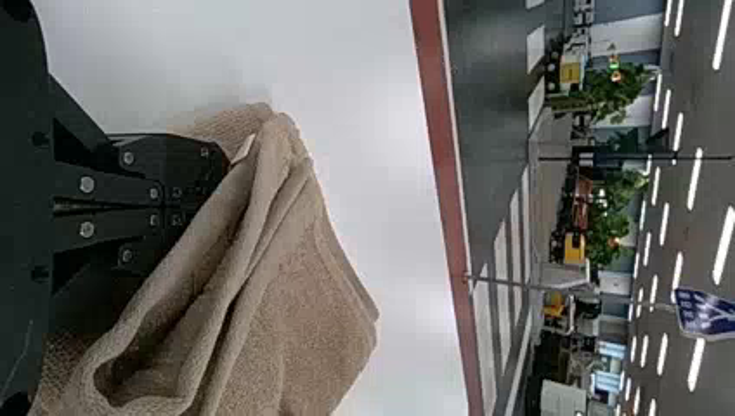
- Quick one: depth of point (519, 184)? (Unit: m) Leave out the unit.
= 5.60
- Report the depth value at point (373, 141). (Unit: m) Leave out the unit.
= 0.38
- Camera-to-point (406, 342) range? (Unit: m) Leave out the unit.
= 0.47
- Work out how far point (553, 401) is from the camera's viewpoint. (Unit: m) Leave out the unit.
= 7.33
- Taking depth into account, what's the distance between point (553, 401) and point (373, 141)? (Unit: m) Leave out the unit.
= 8.78
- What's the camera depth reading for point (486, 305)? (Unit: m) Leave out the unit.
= 4.26
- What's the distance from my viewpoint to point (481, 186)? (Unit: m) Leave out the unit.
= 3.93
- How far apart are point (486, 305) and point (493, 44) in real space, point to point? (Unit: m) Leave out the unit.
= 2.91
